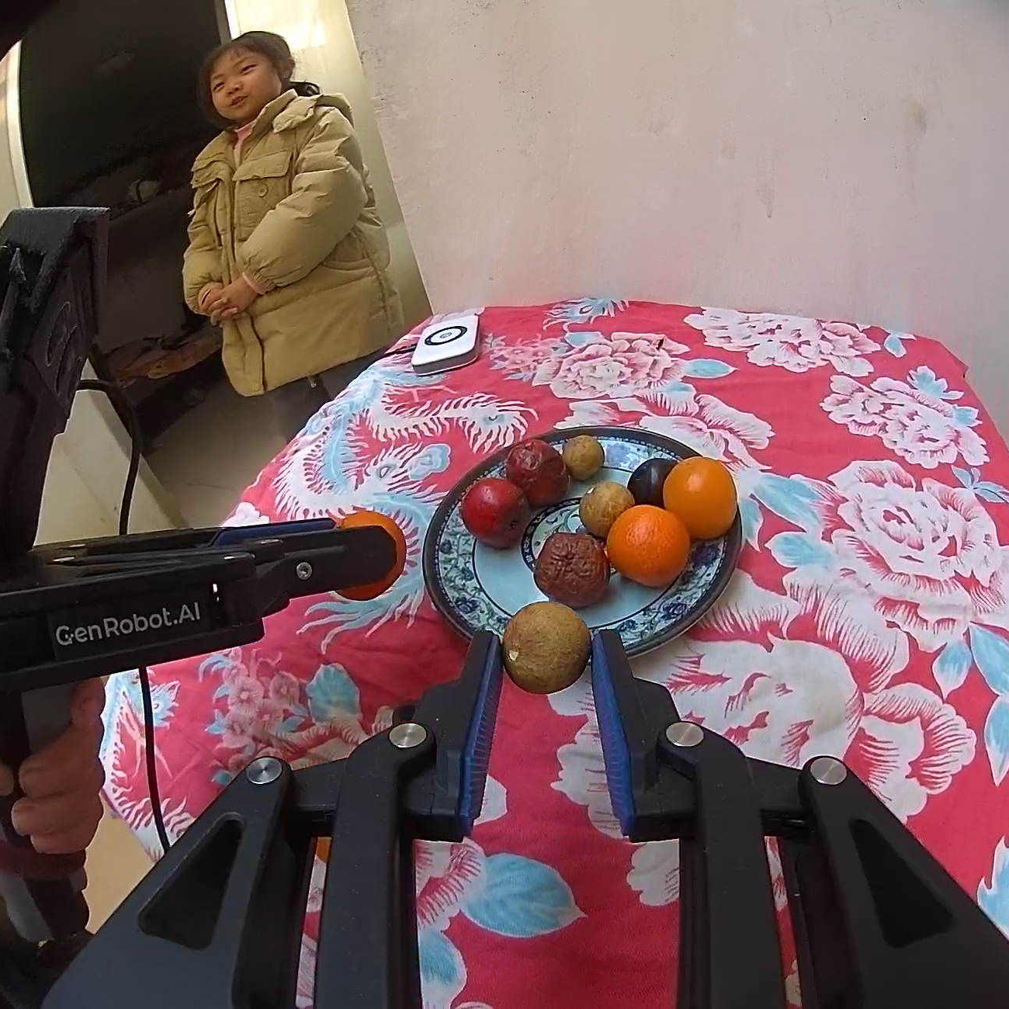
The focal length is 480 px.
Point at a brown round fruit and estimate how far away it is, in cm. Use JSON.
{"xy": [546, 643], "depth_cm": 11.5}
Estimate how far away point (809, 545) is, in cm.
20.2
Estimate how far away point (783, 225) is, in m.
0.324
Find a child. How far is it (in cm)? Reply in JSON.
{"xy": [286, 257], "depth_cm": 59.7}
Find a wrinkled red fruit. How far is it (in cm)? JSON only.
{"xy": [494, 506], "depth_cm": 21.6}
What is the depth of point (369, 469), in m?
0.310
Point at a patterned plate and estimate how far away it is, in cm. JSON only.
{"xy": [476, 583], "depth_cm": 21.9}
